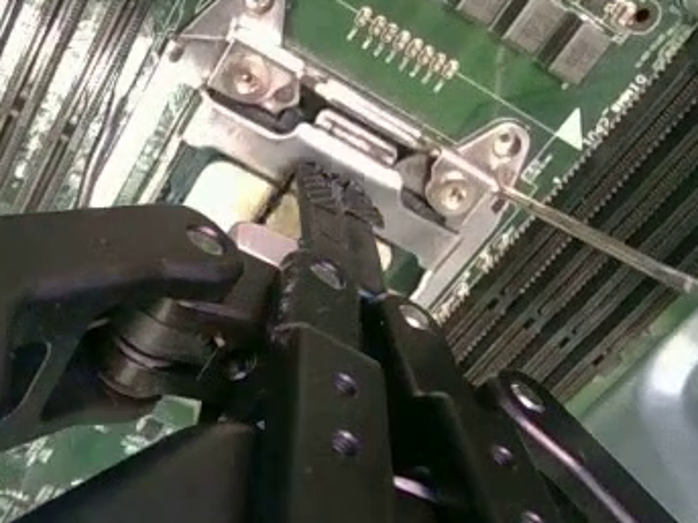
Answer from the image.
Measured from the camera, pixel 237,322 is 4.3 in away.
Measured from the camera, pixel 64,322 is 3.5 in away.
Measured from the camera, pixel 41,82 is 5.7 in away.
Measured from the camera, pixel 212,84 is 5.7 in away.
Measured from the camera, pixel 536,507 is 3.5 in away.
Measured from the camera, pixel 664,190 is 6.6 in away.
